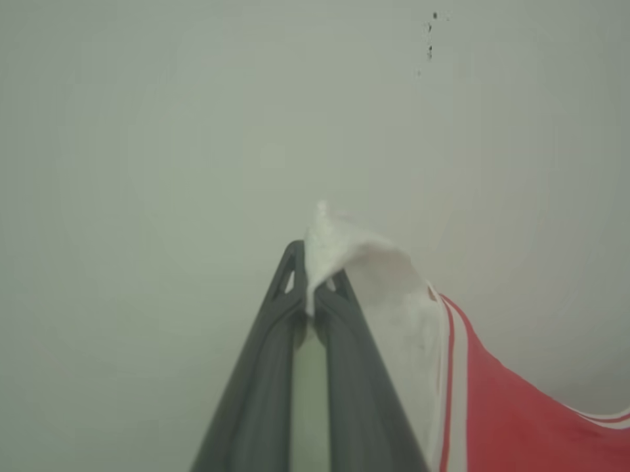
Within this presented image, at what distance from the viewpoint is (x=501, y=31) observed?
326 mm

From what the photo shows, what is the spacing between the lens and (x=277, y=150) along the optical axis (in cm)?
32.6

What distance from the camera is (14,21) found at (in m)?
0.272

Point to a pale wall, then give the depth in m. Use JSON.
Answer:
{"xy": [169, 130], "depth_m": 0.309}

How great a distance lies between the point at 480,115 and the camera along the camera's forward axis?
332 millimetres

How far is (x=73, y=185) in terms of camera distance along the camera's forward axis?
30.5 cm

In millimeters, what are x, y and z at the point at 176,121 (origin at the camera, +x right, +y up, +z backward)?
(-134, 111, -308)

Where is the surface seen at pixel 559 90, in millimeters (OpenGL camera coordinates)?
(279, 167, -343)

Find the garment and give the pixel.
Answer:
[531,420]

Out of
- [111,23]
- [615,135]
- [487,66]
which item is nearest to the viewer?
[111,23]

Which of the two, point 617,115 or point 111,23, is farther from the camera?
point 617,115

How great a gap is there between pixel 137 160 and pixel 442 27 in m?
0.341

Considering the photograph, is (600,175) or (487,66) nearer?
(487,66)

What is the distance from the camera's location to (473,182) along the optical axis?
35.4cm

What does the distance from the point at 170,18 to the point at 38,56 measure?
0.121 metres

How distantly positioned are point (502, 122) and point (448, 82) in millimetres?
77

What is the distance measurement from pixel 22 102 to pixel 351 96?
30.1cm

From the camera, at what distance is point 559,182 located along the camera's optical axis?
0.374 m

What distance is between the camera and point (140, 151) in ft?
1.017
